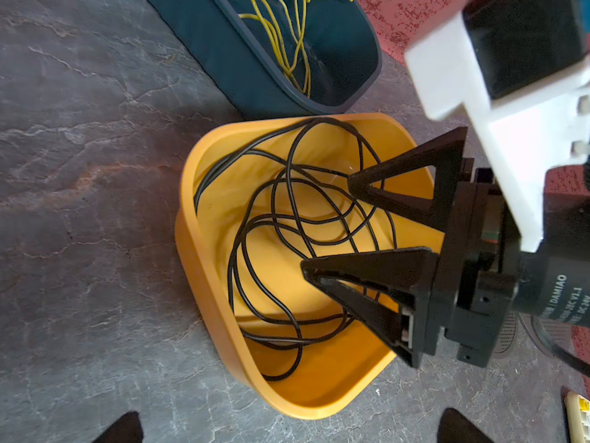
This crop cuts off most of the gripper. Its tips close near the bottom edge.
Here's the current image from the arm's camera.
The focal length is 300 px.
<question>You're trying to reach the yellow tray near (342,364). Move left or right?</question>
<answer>Pretty sure it's right.</answer>
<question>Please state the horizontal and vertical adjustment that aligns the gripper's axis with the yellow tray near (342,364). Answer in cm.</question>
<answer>It's 3.6 cm right and 6.0 cm down.</answer>
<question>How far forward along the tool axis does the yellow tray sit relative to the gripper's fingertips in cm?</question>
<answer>Around 8.5 cm forward.</answer>
